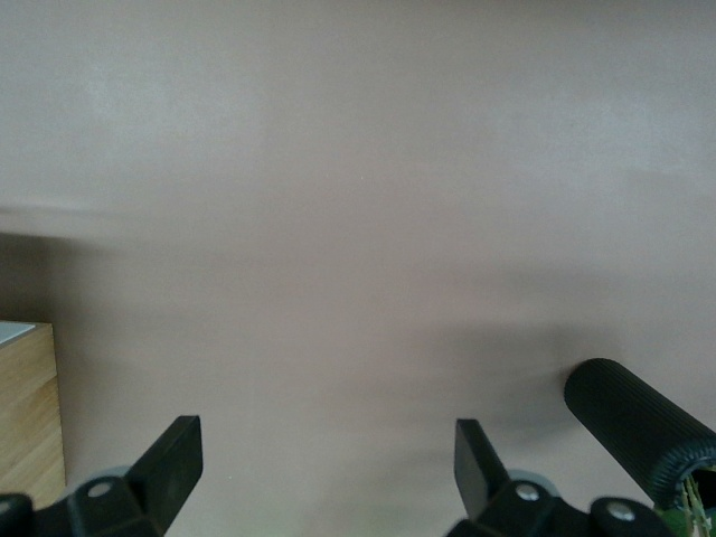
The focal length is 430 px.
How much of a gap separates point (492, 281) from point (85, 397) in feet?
1.900

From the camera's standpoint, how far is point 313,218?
21.50 inches

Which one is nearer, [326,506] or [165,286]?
[165,286]

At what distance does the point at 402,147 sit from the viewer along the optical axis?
0.529 m

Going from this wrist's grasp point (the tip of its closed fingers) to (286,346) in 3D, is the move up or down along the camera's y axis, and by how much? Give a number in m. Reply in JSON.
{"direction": "down", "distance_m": 0.043}

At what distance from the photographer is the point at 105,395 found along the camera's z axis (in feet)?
1.948

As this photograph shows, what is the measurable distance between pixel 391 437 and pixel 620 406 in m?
0.298

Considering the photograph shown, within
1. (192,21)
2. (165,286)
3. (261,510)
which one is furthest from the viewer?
(261,510)

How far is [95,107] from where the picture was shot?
1.669 ft

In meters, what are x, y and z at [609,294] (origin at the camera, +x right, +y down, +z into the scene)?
(0.336, 0.033, 0.581)

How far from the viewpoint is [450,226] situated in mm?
554

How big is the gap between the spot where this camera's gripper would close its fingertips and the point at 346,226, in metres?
0.403

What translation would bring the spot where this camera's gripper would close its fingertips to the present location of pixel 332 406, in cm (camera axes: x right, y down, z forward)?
(-2.9, 13.2, 44.4)

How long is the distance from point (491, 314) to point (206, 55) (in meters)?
0.479

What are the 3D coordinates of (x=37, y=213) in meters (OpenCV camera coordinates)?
(-0.403, -0.071, 0.535)

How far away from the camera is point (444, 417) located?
2.023ft

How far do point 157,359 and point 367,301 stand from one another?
0.972 ft

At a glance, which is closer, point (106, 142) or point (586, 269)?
point (106, 142)

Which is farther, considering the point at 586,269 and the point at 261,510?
the point at 261,510

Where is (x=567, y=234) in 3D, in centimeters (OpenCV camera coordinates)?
(26.9, -4.7, 56.0)

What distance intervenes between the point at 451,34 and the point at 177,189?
1.238ft

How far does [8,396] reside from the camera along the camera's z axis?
0.503m

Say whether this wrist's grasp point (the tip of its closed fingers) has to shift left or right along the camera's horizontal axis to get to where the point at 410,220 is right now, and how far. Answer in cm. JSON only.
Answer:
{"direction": "right", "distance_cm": 7.3}

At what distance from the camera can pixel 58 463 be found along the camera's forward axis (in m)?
0.606

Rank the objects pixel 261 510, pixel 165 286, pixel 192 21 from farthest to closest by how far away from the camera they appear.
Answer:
pixel 261 510
pixel 165 286
pixel 192 21

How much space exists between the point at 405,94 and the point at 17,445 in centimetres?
63.4

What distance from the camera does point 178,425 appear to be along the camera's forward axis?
0.142 m
